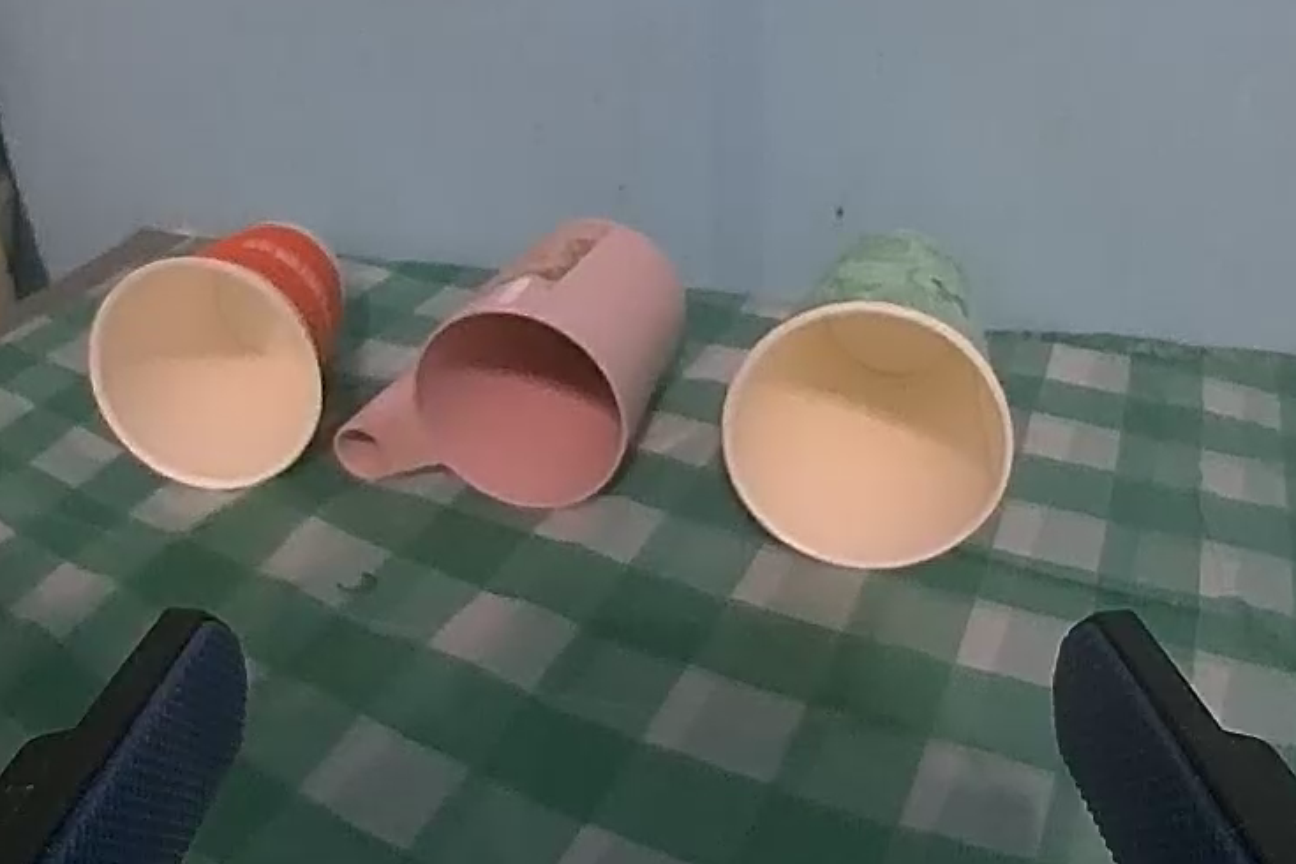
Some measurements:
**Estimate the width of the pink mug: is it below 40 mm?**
no

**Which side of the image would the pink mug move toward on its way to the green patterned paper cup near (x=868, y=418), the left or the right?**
right

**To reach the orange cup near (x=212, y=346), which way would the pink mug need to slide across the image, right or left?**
left

